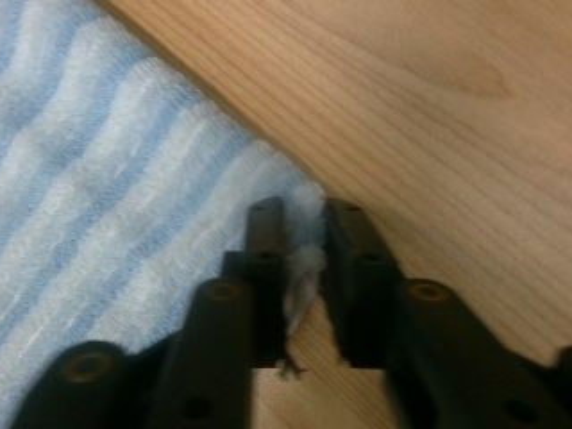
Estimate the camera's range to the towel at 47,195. ~4.0 inches.
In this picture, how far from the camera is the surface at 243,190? ~3.8 inches.
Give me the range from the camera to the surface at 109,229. ~3.9 inches.
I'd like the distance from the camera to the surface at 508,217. ~4.3 inches.
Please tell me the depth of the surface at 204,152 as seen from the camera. ~3.9 inches.
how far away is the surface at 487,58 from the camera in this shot ~4.3 inches.
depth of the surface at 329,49 ~4.4 inches.
